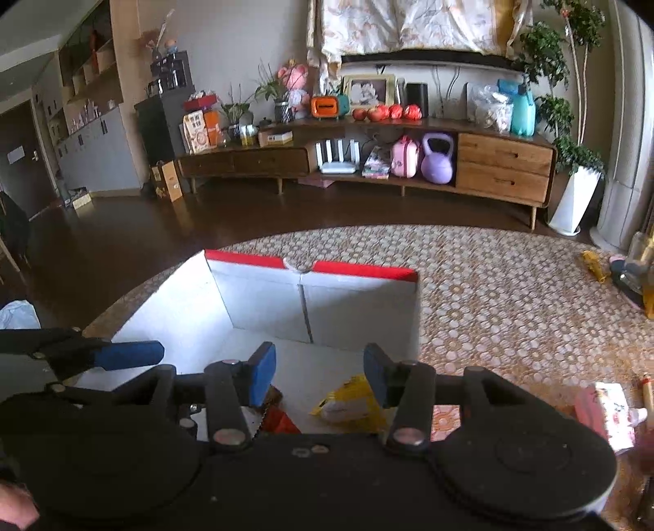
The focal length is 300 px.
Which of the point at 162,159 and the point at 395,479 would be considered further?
the point at 162,159

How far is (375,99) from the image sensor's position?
5.029 ft

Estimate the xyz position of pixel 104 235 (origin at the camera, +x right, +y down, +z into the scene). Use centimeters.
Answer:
(-171.5, -34.7, 194.1)

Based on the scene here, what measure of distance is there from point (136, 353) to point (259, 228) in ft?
4.821

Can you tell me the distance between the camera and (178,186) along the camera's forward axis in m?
2.142

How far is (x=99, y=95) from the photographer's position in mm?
2088

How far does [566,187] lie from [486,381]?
1.562 metres

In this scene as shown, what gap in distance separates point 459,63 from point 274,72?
115.9cm

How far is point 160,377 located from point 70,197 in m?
4.619

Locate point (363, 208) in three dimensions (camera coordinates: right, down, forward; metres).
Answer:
(0.219, -0.377, 1.595)

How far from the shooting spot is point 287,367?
0.949 feet

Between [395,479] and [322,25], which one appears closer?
[395,479]

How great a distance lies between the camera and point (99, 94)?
2071 mm

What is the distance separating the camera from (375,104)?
1542 millimetres

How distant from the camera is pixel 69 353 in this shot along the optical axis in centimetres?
13.0

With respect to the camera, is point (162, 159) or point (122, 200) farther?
point (122, 200)

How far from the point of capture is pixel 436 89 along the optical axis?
1376 mm

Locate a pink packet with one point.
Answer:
(608, 409)
